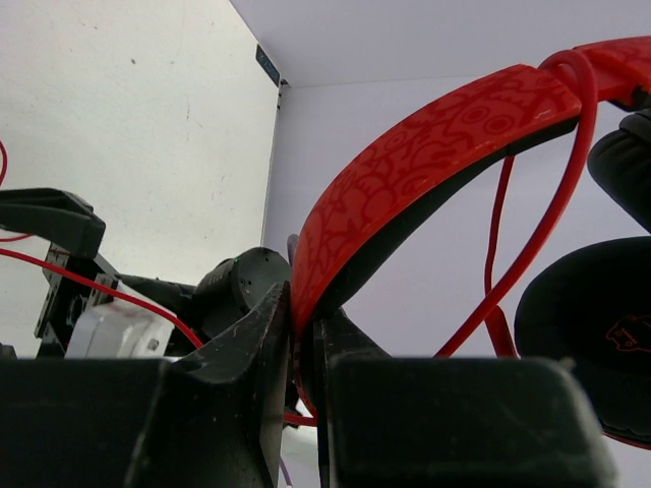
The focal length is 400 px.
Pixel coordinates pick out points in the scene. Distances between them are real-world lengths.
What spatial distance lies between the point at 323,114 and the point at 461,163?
869mm

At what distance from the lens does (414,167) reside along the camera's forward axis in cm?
9.2

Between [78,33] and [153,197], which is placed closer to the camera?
[78,33]

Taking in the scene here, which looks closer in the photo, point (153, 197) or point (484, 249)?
point (153, 197)

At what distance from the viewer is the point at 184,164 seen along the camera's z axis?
1.903 feet

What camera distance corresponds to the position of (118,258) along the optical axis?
476 mm

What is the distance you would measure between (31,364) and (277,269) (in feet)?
0.807

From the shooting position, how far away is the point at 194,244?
2.019ft

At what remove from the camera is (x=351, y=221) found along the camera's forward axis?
0.099m

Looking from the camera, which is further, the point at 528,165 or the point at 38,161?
the point at 528,165

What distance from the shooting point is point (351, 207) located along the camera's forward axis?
100mm

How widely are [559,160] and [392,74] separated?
1.237ft

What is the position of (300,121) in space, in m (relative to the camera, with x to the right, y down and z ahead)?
(-0.040, -0.291, 0.920)

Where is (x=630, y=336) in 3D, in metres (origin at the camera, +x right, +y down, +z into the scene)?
(0.122, 0.034, 0.154)

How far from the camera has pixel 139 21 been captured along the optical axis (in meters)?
0.483

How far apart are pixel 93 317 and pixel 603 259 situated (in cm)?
24.2

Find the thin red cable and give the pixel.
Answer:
[544, 232]

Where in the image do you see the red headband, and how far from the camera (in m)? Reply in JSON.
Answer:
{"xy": [428, 142], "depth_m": 0.092}

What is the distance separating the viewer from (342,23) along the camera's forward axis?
2.333ft
